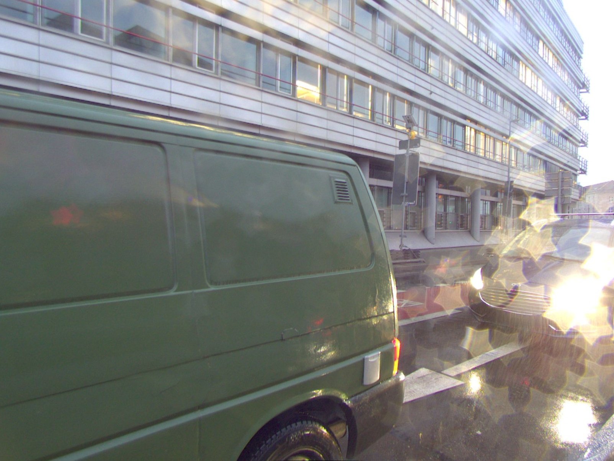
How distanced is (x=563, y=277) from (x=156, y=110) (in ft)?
16.8

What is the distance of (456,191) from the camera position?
944 inches

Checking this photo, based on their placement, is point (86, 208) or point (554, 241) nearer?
point (86, 208)

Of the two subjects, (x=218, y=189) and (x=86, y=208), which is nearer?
(x=86, y=208)

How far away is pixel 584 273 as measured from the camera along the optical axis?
183 inches

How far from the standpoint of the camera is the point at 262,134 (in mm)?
1757

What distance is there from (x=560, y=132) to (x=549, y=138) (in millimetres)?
3864

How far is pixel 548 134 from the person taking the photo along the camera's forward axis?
1330 inches

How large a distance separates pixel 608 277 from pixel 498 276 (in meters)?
1.23

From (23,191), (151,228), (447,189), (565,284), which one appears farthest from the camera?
(447,189)

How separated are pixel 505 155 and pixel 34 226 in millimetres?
30080

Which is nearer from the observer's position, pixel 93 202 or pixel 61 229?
pixel 61 229

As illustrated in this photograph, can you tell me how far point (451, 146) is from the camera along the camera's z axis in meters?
21.0

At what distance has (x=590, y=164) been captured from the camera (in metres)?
45.7

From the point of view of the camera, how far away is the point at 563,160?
123 feet

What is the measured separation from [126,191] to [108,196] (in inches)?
2.2

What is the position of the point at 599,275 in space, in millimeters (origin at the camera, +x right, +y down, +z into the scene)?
(3663, 542, 4653)

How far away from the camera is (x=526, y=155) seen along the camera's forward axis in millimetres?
29800

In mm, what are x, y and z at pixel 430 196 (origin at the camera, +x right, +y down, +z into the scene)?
(6924, -1821, 21018)

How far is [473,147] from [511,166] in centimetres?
510

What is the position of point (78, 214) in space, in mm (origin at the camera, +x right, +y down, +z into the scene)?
(-654, -43, 1112)

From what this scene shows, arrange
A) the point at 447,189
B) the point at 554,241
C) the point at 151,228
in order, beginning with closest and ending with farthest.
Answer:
the point at 151,228 → the point at 554,241 → the point at 447,189

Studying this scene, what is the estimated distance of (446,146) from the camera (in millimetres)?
20706
